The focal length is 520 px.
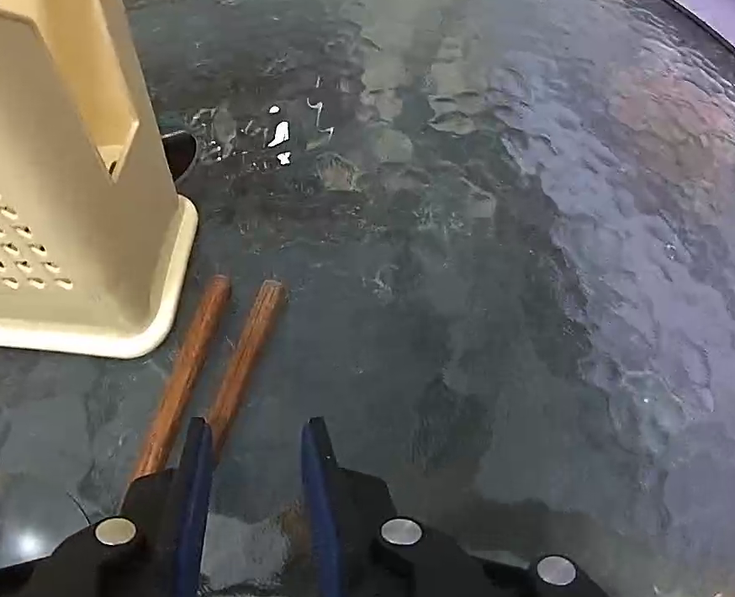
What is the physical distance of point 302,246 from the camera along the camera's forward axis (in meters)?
0.169

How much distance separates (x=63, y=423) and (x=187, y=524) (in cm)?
8.0

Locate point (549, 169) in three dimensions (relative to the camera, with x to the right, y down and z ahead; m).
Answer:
(0.074, -0.050, 0.194)

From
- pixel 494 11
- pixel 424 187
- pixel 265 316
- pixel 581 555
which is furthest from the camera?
pixel 494 11

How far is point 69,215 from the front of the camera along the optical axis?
95mm

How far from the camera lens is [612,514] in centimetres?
12.7

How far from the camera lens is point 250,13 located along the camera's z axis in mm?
259

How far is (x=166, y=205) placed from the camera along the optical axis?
0.492ft

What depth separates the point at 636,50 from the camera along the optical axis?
0.255 metres

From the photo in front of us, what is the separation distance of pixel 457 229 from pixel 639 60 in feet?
0.620

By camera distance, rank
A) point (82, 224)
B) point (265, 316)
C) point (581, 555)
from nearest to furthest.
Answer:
point (82, 224), point (581, 555), point (265, 316)

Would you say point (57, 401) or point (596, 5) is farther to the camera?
point (596, 5)

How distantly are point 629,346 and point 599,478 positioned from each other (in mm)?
45

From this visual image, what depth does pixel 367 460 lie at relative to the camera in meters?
0.134

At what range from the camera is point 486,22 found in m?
0.256

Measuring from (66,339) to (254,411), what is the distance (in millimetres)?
64

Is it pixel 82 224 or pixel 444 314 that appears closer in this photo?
pixel 82 224

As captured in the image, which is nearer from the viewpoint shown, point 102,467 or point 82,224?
point 82,224

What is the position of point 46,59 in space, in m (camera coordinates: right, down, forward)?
(-0.055, -0.044, 0.072)

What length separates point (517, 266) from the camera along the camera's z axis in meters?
0.168

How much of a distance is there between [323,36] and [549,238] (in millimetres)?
155

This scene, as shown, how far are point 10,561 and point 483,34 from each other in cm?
30.7

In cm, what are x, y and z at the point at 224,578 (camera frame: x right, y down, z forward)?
(-3.3, 7.2, 11.4)
